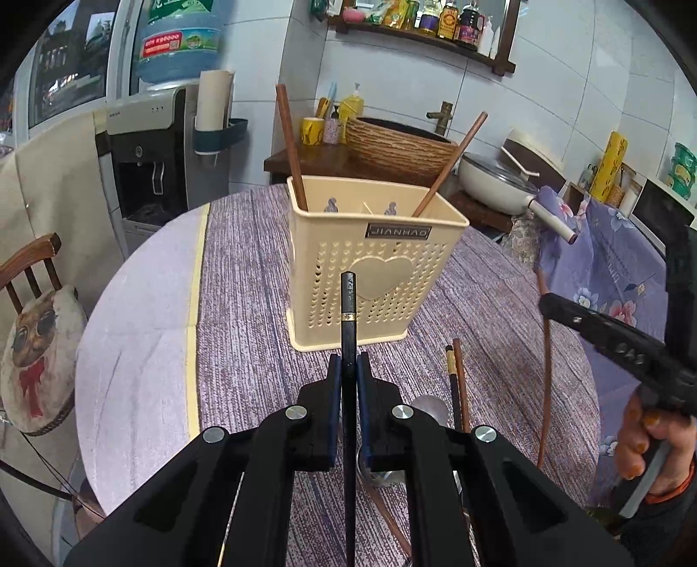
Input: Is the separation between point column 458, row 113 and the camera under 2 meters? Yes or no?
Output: yes
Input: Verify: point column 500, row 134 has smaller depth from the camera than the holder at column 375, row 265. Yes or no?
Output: no
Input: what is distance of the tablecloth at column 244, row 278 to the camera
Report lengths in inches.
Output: 12.7
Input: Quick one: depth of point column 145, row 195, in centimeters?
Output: 60.7
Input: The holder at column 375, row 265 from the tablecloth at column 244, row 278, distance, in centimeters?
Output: 19.4
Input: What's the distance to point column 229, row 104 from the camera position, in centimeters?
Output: 62.3
